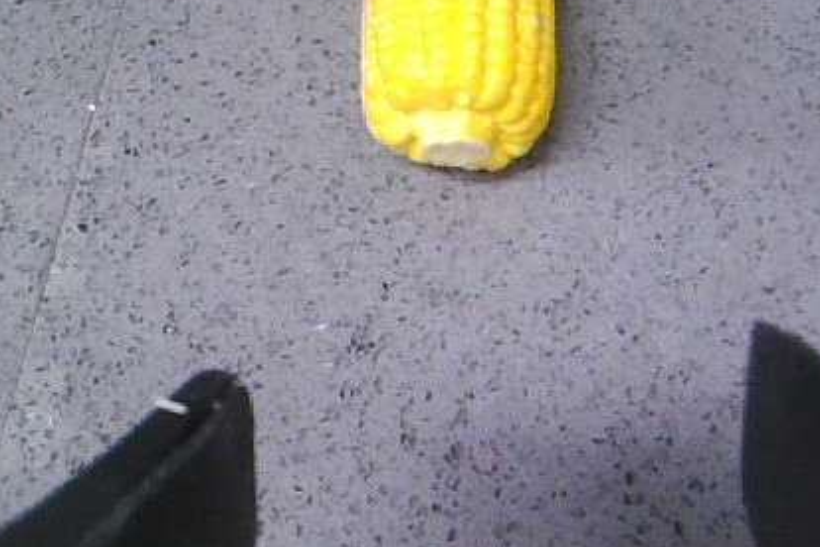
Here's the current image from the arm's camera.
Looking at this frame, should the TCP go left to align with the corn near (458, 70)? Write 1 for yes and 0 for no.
1

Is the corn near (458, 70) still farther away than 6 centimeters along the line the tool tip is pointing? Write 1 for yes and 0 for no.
1

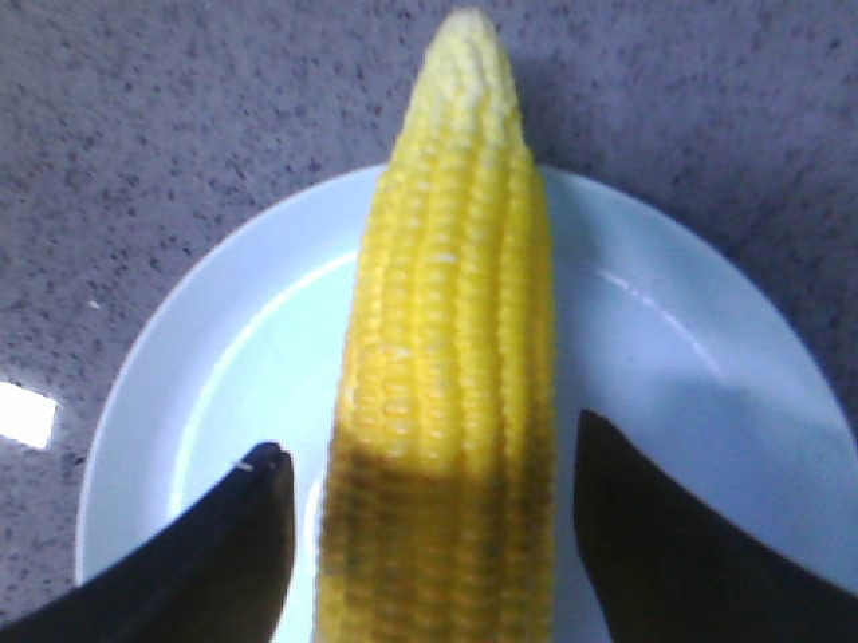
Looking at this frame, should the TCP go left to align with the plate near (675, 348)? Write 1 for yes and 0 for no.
0

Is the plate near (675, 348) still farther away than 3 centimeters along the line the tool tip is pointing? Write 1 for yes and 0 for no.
1

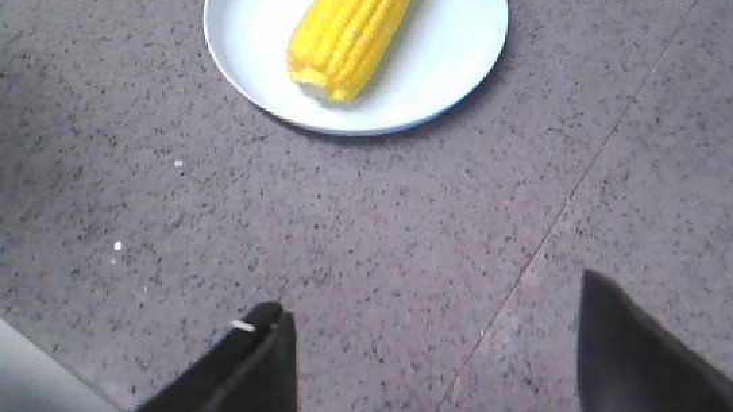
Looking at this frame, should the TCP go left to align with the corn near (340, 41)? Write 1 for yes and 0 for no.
1

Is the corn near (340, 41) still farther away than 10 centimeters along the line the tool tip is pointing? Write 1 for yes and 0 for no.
1

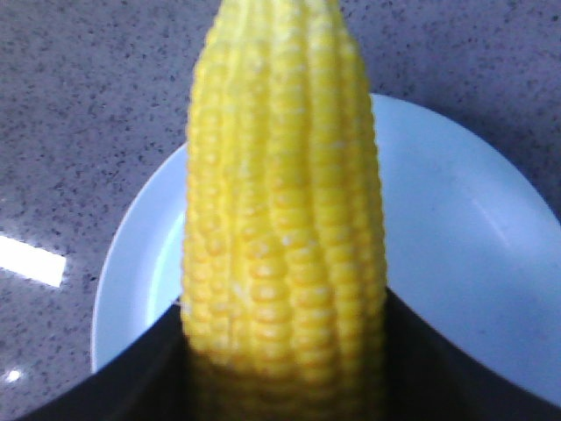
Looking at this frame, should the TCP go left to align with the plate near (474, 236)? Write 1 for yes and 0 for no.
0

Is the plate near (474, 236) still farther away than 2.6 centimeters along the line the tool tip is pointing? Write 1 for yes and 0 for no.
1

